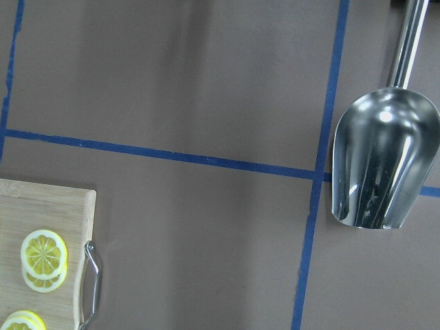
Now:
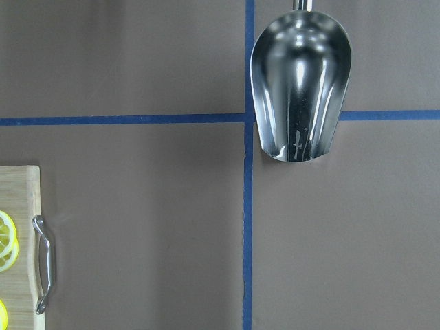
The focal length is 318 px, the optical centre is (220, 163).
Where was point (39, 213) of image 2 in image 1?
[90, 238]
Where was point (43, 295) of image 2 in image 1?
[84, 322]
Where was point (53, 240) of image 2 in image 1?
[101, 268]
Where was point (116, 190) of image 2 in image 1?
[172, 227]
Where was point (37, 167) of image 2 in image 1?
[94, 192]
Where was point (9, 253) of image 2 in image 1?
[58, 276]
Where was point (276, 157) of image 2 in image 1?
[342, 221]
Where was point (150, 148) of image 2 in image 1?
[213, 191]
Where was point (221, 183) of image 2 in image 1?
[280, 236]
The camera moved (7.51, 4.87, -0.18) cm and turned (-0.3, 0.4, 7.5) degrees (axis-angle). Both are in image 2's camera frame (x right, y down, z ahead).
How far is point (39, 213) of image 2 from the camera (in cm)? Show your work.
Same point in image 1: (90, 238)
Lens distortion: small
Without the rotation = (90, 238) rotated by (0.3, -0.4, -7.5) degrees = (98, 253)
Shift in x = 98 - 39 = 59 px
Pixels from centre = 98 - 220 = -122 px
Depth = (focal length * move right - pixels from centre * move ahead) / shift = (318 * 7.51 - (-122) * (-0.18)) / 59 = (2388.18 - 21.96) / 59 = 2366.22 / 59 = 40.1 cm
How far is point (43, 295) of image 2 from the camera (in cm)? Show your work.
Same point in image 1: (84, 322)
Lens distortion: small
Without the rotation = (84, 322) rotated by (0.3, -0.4, -7.5) degrees = (104, 337)
Shift in x = 104 - 43 = 61 px
Pixels from centre = 104 - 220 = -116 px
Depth = (focal length * move right - pixels from centre * move ahead) / shift = (318 * 7.51 - (-116) * (-0.18)) / 61 = (2388.18 - 20.88) / 61 = 2367.3 / 61 = 38.8 cm
